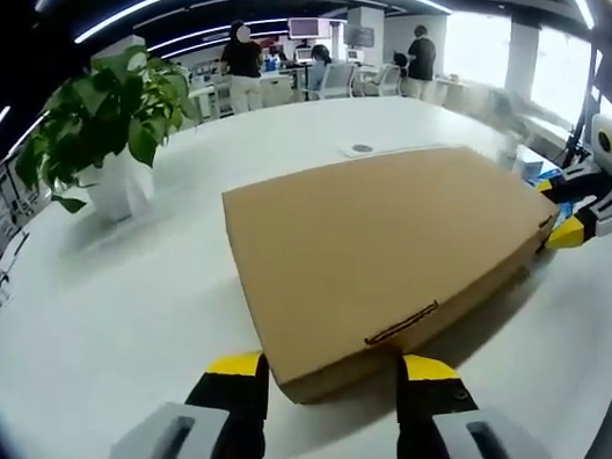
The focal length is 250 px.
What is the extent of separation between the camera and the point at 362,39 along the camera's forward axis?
8.704 feet

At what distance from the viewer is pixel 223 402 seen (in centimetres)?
6.3

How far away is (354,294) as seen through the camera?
10.8 centimetres

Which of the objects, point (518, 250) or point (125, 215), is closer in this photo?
point (518, 250)

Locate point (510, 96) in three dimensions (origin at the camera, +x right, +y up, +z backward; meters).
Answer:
(3.447, 2.441, -2.657)

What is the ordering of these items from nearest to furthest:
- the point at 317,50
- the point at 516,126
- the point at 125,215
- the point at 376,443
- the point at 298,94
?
the point at 376,443, the point at 125,215, the point at 516,126, the point at 317,50, the point at 298,94

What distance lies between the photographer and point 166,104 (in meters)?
0.350

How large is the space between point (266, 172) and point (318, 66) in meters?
2.402

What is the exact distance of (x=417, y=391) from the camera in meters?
0.066

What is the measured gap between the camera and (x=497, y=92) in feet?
9.367

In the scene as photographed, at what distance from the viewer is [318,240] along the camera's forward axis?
13.6cm

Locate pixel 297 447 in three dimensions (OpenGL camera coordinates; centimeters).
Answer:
(-1.2, -14.8, -11.7)

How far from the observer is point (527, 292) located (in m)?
0.178

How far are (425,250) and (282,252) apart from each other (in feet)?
0.262

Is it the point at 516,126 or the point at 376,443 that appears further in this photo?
the point at 516,126

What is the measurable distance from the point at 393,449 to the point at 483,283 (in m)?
0.129

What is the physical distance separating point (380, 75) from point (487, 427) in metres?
3.200

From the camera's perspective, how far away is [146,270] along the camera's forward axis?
0.856ft

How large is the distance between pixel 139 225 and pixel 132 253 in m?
0.072

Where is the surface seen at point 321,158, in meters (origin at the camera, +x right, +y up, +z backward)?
(0.027, 0.134, -0.446)

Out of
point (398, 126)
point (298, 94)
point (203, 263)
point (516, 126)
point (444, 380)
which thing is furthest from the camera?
point (298, 94)

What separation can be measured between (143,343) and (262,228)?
0.181m
